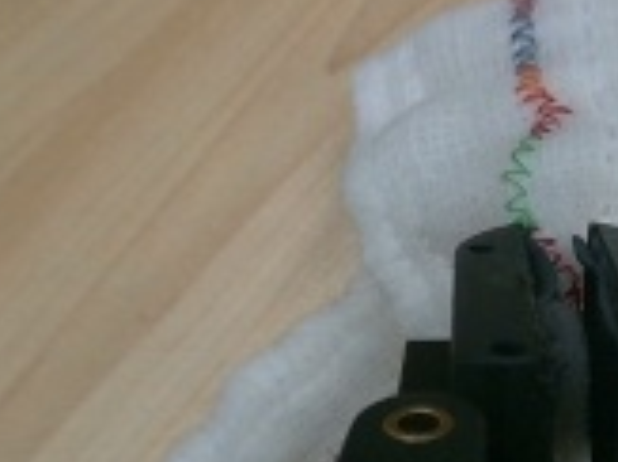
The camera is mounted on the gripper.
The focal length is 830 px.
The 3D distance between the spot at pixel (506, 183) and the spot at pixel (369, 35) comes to 3.2 inches.
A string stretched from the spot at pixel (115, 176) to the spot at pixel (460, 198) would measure 3.5 inches.
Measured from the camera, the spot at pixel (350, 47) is 7.1 inches away.
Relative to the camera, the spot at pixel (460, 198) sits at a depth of 4.4 inches.
